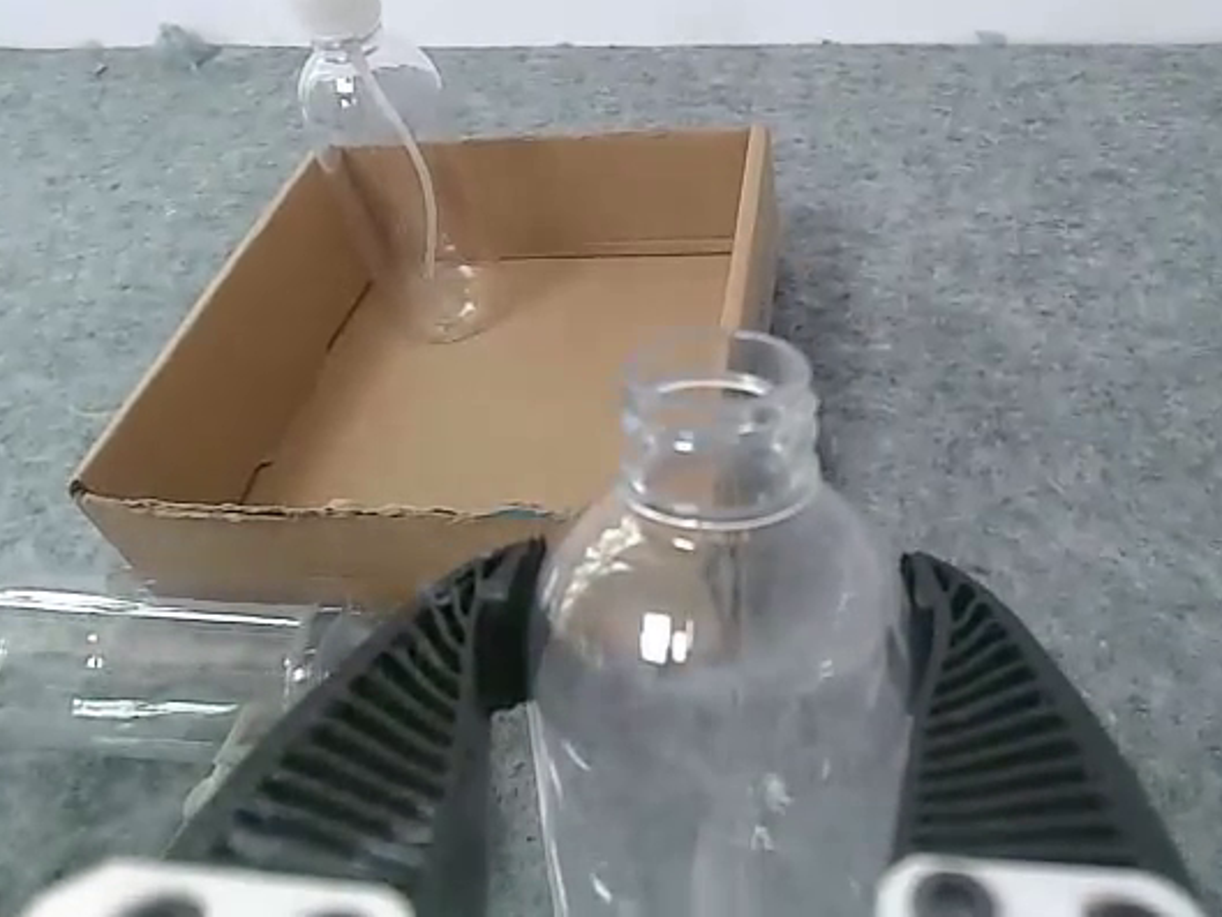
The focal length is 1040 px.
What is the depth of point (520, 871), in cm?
21.9
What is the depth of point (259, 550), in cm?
24.6
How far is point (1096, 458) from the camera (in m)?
0.275
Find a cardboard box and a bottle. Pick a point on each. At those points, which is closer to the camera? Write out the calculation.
Cardboard box: at (301, 453), depth ≈ 31.7 cm
Bottle: at (724, 657), depth ≈ 10.7 cm
Comparison: 10.7 < 31.7
Closer to the camera: bottle
